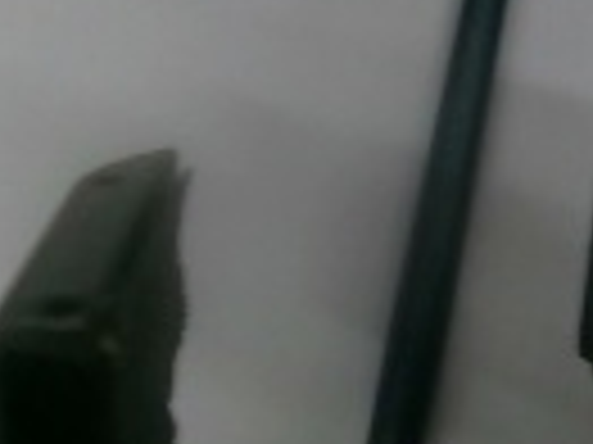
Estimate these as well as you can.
| the spot at 590,147 depth beyond the spot at 20,346 | 0.066 m |
| the spot at 504,24 camera distance | 0.140 m |
| the spot at 20,178 camera distance | 0.145 m |
| camera-to-spot at 445,210 distance | 0.134 m |
| distance from camera to the spot at 341,387 | 0.137 m |
| the spot at 61,101 depth (from camera) | 0.146 m |
